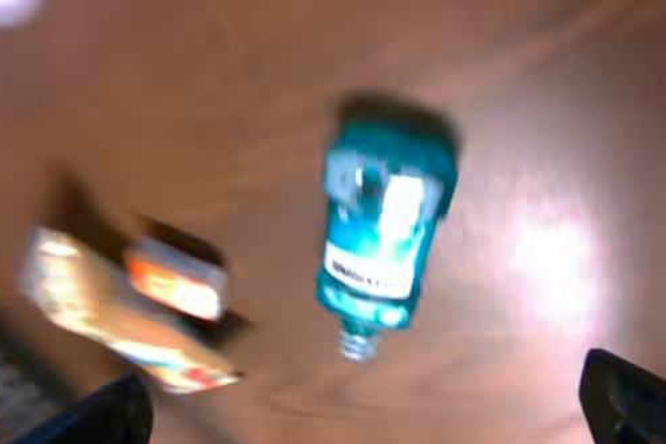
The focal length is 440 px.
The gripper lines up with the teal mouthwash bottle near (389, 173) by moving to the right.
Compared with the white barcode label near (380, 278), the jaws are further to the left in the image.
